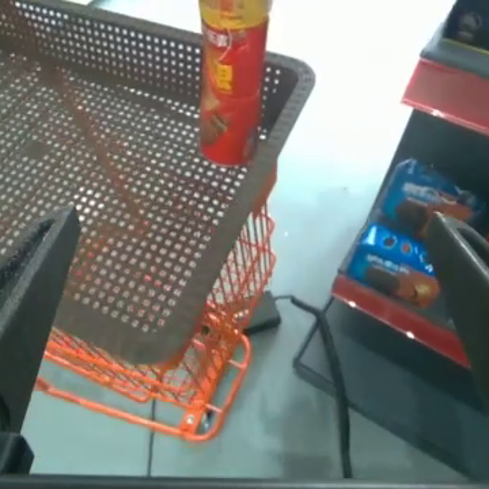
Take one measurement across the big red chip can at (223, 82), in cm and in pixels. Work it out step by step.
Physical span ≈ 5.3 cm
Edge pixels: (203, 82), (261, 82)
Span in pixels = 261 − 203 = 58 px
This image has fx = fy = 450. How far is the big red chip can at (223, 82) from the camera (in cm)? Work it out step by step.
Depth = focal length × physical span ÷ span in pixels = 450 × 5.3 ÷ 58 = 41.1 cm
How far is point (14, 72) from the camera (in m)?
0.58
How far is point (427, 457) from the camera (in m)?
0.97
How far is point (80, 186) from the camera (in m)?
0.48
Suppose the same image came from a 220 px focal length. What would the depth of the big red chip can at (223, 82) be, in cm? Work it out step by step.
Depth = focal length × physical span ÷ span in pixels = 220 × 5.3 ÷ 58 = 20.1 cm
